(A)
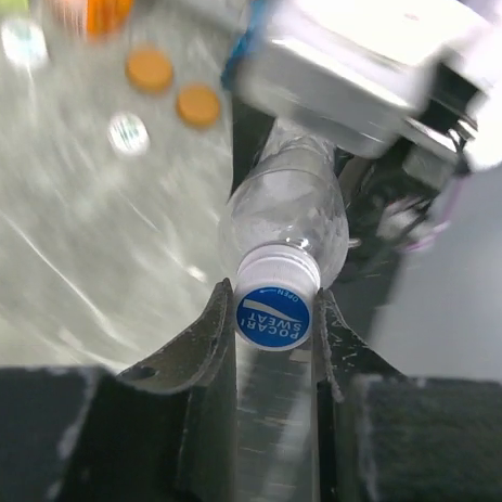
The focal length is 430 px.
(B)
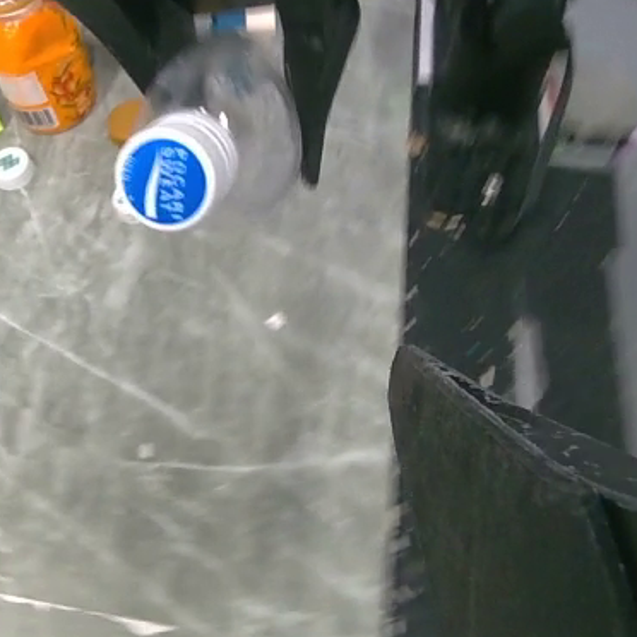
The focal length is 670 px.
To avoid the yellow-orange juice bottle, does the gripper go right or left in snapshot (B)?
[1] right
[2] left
1
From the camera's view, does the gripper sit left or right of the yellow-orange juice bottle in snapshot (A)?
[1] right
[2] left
1
